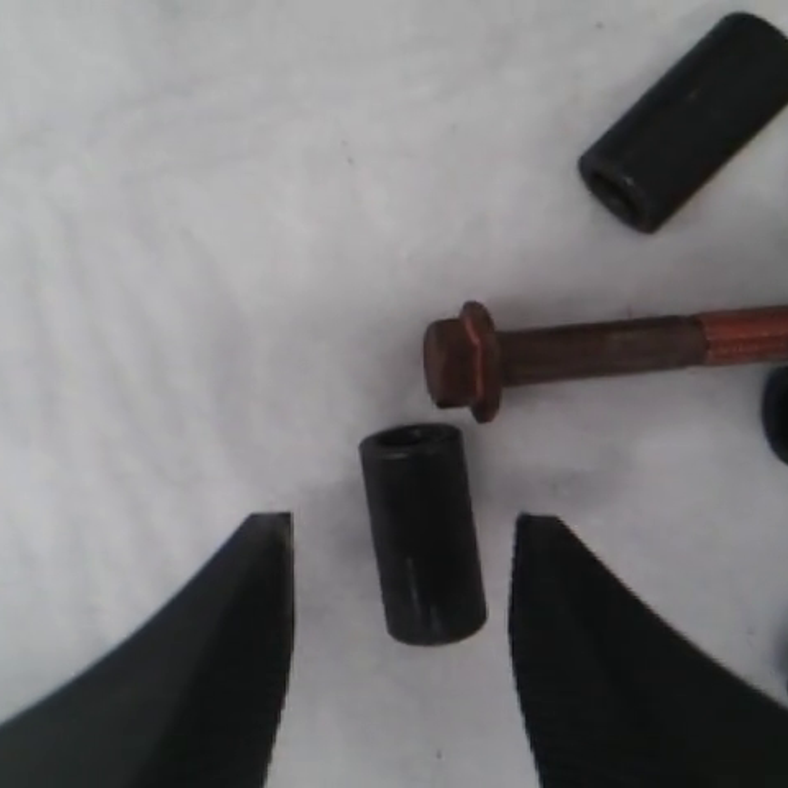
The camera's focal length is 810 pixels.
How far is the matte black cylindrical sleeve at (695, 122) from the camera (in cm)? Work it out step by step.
Real span ≈ 1.6 cm
Edges: (657, 82), (729, 156)
Span in pixels = sqrt((729 - 657)^2 + (156 - 82)^2) = 103 px
Depth = focal length * real span / span in pixels = 810 * 1.6 / 103 = 12.6 cm
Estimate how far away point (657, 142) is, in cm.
11.8
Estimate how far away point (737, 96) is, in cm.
11.6
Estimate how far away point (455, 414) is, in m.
0.14
